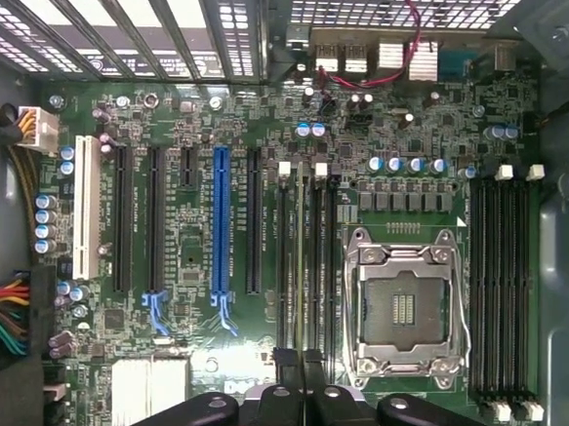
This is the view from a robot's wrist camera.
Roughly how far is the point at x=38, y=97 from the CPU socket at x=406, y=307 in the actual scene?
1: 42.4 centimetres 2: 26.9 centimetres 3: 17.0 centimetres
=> 2: 26.9 centimetres
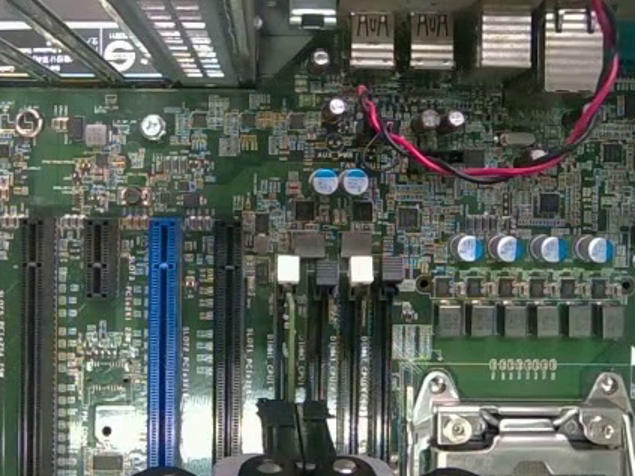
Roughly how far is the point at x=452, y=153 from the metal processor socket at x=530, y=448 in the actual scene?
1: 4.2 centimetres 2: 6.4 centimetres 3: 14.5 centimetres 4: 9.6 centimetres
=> 4: 9.6 centimetres
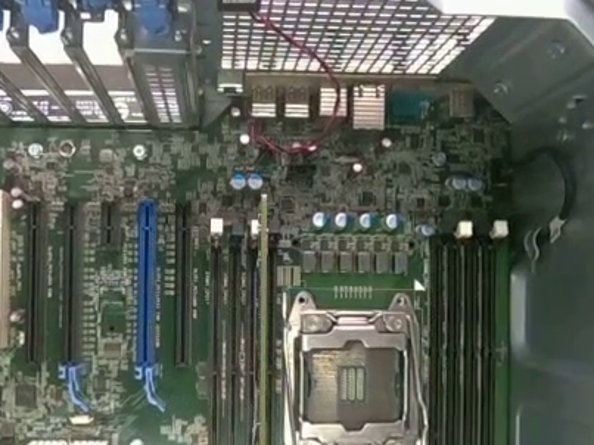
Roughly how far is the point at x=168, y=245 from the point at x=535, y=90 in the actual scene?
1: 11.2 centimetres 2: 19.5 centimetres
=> 2: 19.5 centimetres
